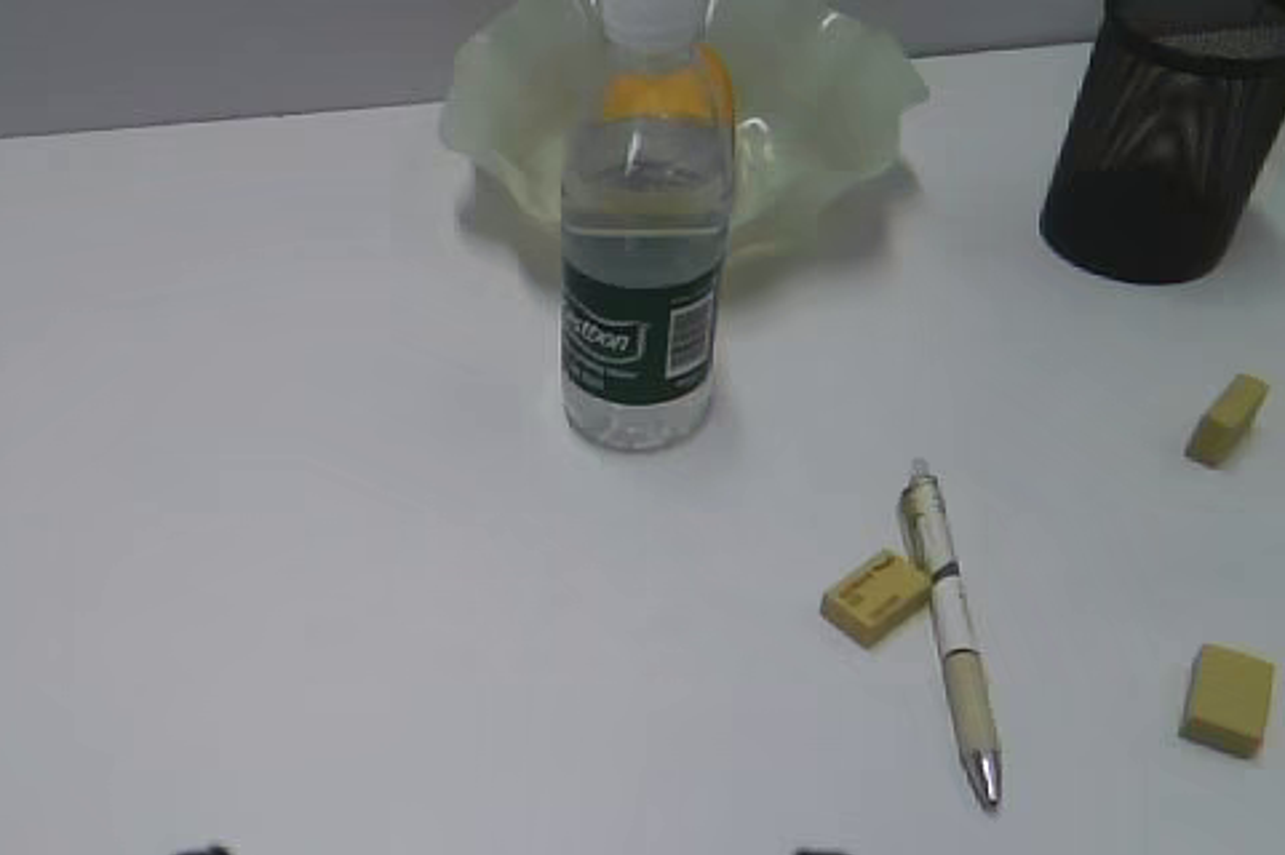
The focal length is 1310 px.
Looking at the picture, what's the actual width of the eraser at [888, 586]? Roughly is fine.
roughly 22mm

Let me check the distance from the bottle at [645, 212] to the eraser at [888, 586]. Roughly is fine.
Roughly 149mm.

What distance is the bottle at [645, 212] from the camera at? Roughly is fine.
436mm from the camera.

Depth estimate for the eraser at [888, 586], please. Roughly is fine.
Approximately 444mm.

